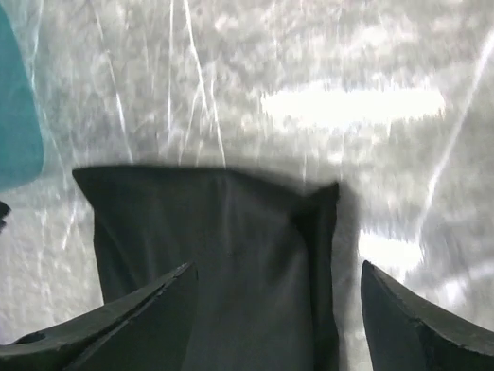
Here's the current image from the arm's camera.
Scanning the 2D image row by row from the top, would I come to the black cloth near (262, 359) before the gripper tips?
no
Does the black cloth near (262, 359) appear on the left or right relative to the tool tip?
left
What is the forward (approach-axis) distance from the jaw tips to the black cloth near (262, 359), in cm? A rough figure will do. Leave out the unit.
2
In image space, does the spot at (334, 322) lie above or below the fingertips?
below
